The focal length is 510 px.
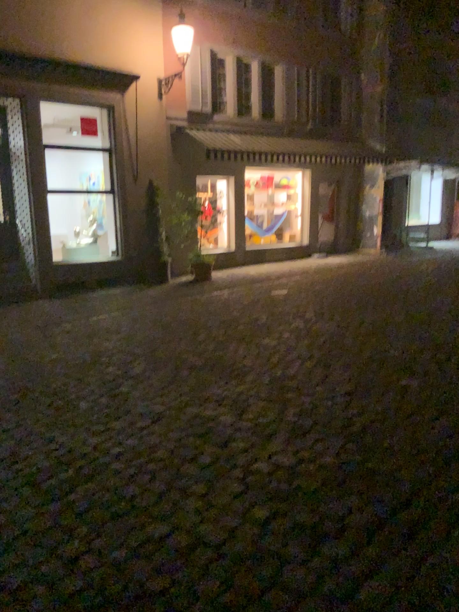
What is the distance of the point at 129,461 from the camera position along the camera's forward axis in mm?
3215

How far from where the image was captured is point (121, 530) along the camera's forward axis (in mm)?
2488

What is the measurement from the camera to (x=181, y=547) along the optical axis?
2328 mm

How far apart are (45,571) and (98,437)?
4.63ft

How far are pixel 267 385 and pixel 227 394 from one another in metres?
0.40

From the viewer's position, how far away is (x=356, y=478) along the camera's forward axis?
2.81 meters

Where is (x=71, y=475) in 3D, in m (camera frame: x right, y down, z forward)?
(-0.95, 1.07, 3.08)

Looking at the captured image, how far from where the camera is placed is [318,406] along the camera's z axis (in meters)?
3.88

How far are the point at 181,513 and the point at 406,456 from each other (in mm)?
1361

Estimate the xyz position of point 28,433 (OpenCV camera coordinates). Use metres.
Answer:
(-1.49, 1.00, 3.78)

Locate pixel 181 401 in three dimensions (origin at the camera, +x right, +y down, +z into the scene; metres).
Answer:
(-0.39, 0.84, 4.18)

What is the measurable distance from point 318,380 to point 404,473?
1.72 metres

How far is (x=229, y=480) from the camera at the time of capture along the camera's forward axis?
289cm

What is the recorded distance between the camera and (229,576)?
6.97 ft

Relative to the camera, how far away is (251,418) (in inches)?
148

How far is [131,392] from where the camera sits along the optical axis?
4480 millimetres
